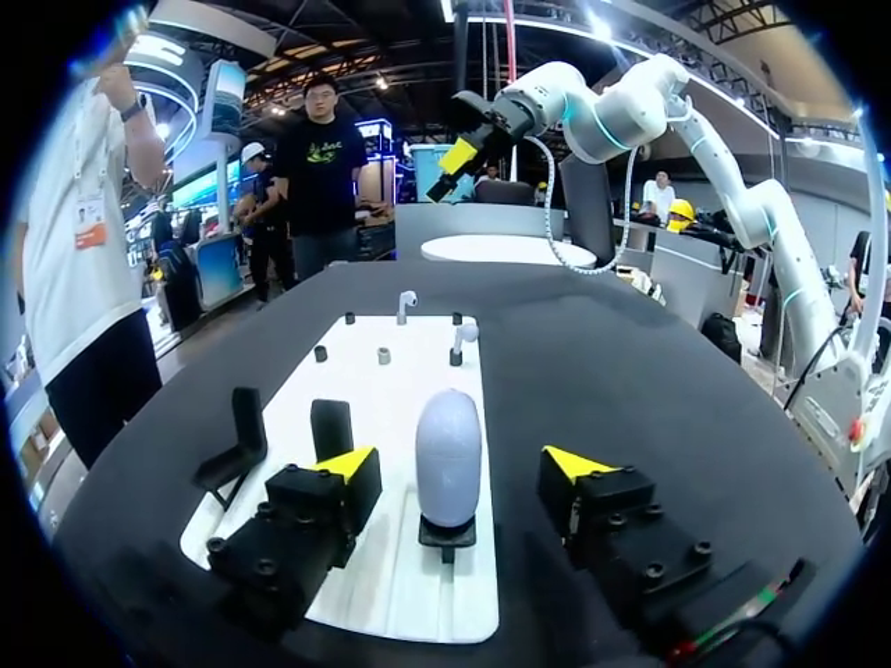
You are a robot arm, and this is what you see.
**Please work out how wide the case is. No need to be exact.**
2 centimeters.

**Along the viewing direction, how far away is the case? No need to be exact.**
9 centimeters.

